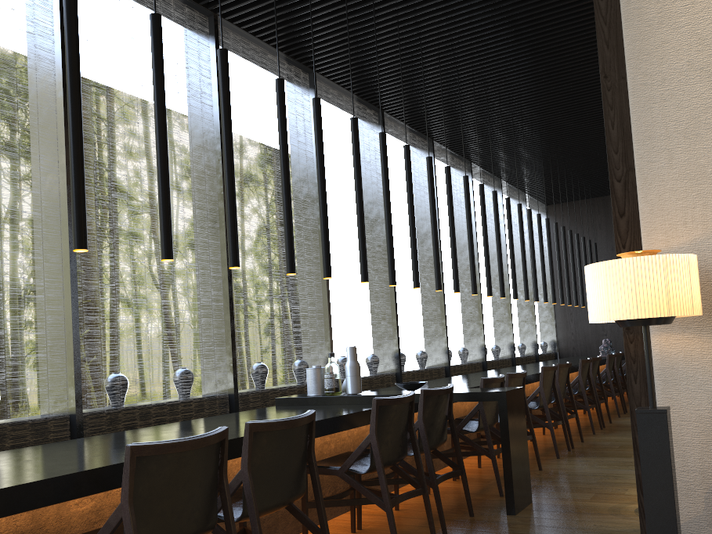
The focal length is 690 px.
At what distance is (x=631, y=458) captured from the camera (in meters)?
5.87

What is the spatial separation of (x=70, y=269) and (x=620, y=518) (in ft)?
11.9

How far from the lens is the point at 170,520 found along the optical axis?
224 centimetres

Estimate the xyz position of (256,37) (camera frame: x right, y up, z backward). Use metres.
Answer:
(-0.89, 2.05, -6.36)

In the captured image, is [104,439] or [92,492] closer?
[92,492]

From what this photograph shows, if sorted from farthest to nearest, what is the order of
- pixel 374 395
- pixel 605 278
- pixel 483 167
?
pixel 483 167
pixel 374 395
pixel 605 278

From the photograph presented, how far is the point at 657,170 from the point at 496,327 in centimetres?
893

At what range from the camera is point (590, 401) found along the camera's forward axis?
791 cm

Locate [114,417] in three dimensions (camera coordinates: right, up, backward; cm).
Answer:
(-160, -100, -456)

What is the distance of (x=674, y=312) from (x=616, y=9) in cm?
135

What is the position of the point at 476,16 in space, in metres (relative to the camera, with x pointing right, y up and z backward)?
(1.07, 2.21, -6.28)

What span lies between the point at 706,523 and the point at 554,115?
23.8ft

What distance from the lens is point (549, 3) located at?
6171 mm

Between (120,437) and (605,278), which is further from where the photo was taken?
(120,437)

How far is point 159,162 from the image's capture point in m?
3.50

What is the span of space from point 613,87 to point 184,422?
3.00 m

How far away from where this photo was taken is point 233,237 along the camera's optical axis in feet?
12.8

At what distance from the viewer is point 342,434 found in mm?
4604

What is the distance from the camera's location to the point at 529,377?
733cm

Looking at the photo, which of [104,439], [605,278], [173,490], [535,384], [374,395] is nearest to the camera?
[173,490]

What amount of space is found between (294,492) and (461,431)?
234 centimetres

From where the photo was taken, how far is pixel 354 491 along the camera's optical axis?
402cm
